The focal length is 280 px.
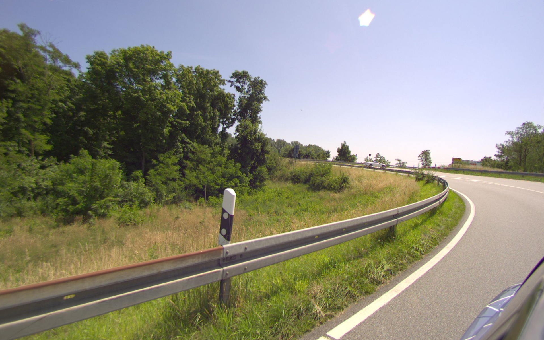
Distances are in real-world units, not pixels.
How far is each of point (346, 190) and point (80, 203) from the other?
94.9 feet

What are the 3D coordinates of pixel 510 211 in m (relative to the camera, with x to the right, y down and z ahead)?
(8.15, 1.36, 9.75)

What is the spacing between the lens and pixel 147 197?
81.4ft

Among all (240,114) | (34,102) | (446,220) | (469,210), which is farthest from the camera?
(240,114)

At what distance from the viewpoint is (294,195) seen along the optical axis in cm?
4227

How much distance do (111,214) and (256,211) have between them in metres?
12.4

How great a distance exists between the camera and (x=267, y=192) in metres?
38.9

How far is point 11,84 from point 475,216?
37505 millimetres

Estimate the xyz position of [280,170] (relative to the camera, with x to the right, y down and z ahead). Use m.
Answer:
(2.00, 0.03, 65.74)

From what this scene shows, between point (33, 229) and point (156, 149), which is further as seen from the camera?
point (156, 149)

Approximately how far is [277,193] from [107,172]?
80.4ft

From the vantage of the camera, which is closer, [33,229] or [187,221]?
[33,229]

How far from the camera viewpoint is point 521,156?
4543cm

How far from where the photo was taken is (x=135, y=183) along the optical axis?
27.7 m

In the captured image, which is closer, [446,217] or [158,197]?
[446,217]

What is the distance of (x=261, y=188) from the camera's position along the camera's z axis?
4407 centimetres

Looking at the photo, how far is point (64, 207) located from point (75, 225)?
152 inches

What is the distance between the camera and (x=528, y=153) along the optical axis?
1511 inches

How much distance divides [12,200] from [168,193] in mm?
11481

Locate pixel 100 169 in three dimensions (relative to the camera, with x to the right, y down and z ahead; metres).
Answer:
(-13.76, -0.06, 22.50)

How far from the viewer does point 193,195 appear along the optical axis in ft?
109

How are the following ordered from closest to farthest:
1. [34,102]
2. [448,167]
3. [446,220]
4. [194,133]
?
[446,220] < [34,102] < [194,133] < [448,167]

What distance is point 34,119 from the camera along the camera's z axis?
2468 centimetres
